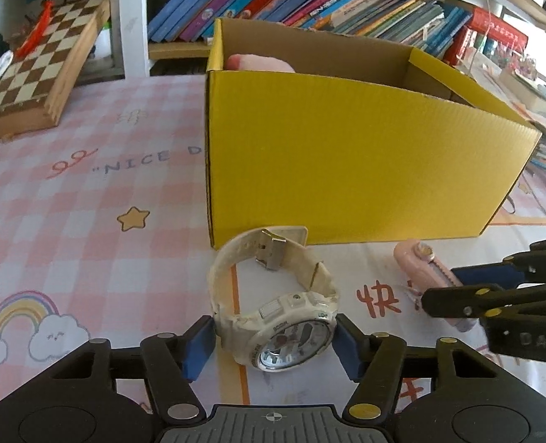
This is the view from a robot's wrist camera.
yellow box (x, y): (357, 167)
